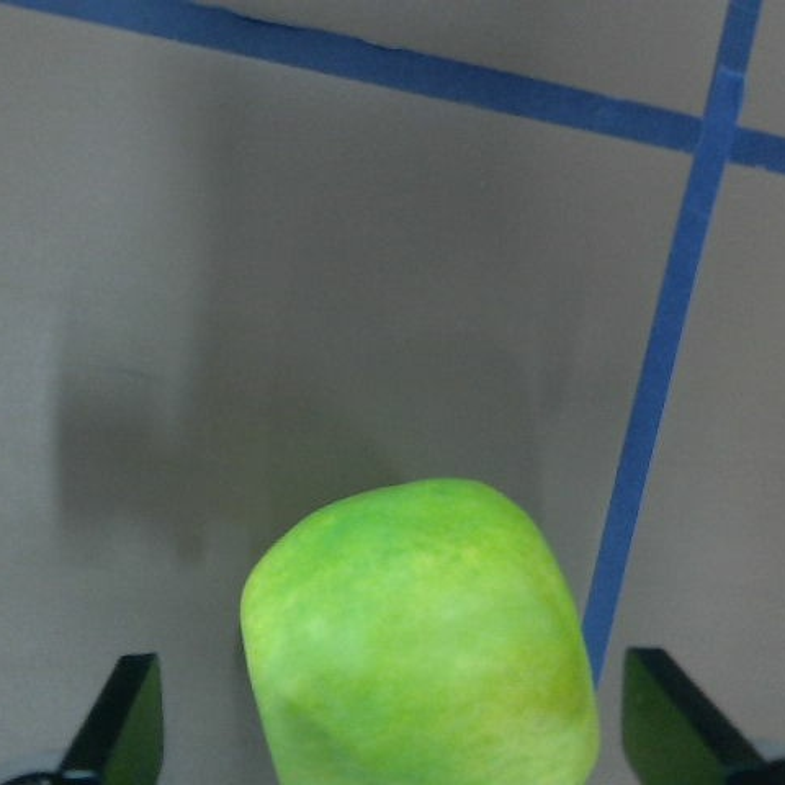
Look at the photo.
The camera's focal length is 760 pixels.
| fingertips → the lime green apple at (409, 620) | 2.1 cm |
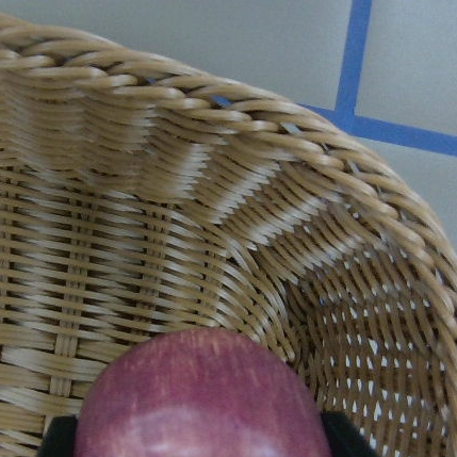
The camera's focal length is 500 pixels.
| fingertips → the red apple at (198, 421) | 2.1 cm |
